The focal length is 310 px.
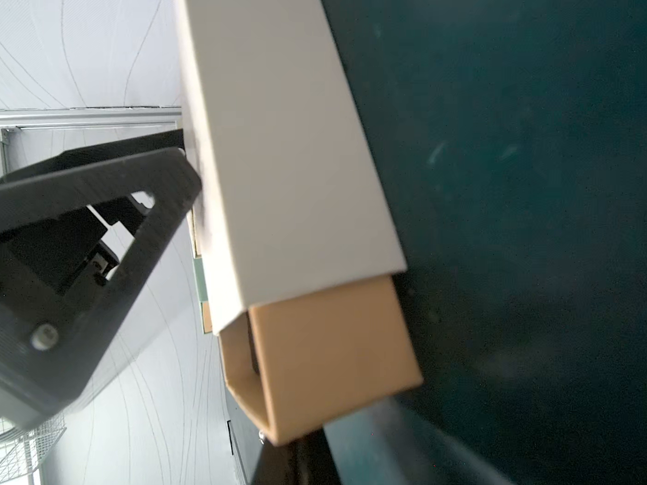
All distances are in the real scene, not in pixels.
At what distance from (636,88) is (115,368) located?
3.128 ft

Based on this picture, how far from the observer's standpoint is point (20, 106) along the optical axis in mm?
609

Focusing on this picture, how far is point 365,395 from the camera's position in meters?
0.062

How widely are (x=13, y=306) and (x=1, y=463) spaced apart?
83.6 centimetres

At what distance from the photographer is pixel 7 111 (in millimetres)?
608

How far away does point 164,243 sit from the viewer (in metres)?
0.100

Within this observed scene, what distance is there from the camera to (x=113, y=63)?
57.9 centimetres

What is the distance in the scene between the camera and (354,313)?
6.4 centimetres

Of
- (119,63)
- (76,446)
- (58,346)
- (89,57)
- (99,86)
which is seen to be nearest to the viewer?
(58,346)

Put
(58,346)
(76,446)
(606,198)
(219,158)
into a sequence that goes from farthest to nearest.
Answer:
(76,446) > (58,346) > (219,158) > (606,198)

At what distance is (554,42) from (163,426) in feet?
3.202

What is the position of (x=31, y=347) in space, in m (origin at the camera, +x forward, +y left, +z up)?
(0.080, 0.085, -0.029)

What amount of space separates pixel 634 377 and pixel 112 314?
0.384ft

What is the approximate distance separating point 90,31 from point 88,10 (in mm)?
44

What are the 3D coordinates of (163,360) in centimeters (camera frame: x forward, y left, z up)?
(76.9, 42.1, -28.9)

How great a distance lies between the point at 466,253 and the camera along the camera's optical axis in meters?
0.056

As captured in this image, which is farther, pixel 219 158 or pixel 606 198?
pixel 219 158

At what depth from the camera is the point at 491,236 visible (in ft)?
0.170

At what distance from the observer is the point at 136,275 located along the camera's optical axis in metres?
0.097

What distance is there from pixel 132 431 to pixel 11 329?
894mm

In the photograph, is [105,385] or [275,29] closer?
[275,29]

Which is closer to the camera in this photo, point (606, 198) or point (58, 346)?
point (606, 198)

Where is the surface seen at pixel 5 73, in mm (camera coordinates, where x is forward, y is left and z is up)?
(522, 619, 307)
